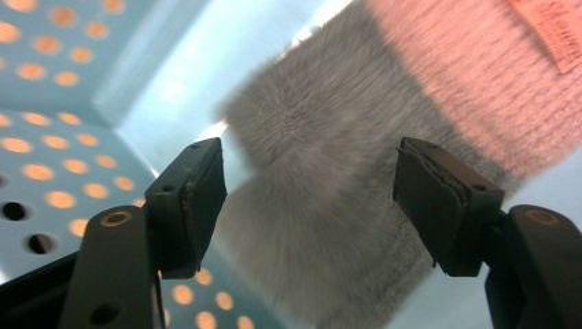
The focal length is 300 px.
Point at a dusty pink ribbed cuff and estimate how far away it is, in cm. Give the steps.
Pixel: (478, 59)
Opposite edges: (441, 107), (522, 21)
Span in the image = √((522 − 441)² + (107 − 21)²) = 118 px
Real span ≈ 4.6 cm
Distance = focal length × real span / span in the image = 300 × 4.6 / 118 = 11.7 cm
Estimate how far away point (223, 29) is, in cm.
14.8
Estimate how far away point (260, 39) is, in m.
0.144
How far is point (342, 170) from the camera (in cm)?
12.6
